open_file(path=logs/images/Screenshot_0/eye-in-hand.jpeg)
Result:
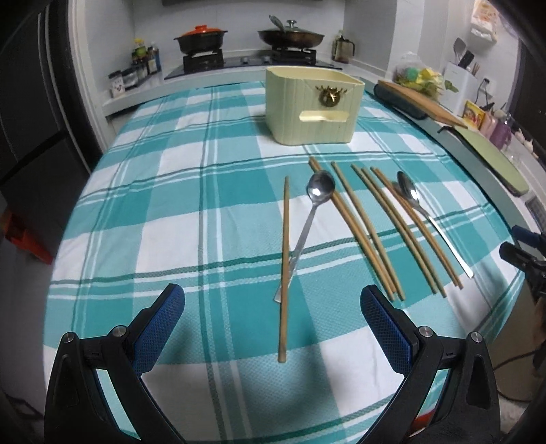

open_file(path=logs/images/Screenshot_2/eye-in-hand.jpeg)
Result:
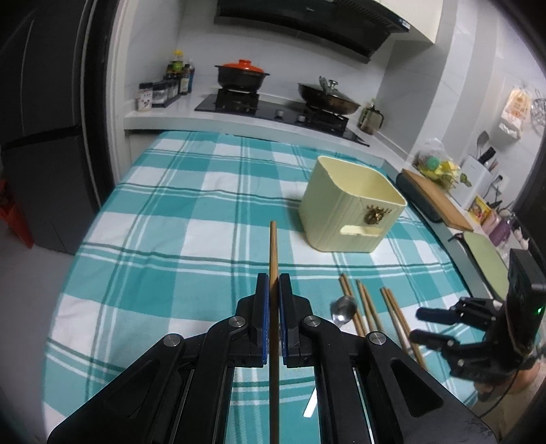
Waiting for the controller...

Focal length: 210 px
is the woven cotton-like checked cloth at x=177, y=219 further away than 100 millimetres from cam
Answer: yes
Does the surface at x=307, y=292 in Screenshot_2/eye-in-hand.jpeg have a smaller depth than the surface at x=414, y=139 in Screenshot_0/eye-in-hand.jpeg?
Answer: yes
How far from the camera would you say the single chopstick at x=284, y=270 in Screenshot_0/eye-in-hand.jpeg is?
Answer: 206 millimetres
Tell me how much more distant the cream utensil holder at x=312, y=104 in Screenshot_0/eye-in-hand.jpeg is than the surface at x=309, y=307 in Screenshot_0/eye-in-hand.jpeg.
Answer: 113 millimetres
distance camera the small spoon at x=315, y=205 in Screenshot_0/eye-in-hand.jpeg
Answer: 262 millimetres
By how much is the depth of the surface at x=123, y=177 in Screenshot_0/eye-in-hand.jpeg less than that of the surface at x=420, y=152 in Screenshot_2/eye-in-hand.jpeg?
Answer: 528 millimetres
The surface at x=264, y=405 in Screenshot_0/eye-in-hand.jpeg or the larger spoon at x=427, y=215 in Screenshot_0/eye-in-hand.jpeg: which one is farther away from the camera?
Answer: the larger spoon at x=427, y=215 in Screenshot_0/eye-in-hand.jpeg
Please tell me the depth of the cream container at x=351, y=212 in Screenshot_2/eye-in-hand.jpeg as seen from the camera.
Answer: 304 millimetres
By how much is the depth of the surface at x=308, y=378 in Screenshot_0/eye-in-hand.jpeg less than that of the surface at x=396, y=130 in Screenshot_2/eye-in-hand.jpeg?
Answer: 801 millimetres
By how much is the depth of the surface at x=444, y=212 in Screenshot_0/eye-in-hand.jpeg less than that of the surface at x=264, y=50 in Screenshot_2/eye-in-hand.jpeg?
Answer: 596 millimetres
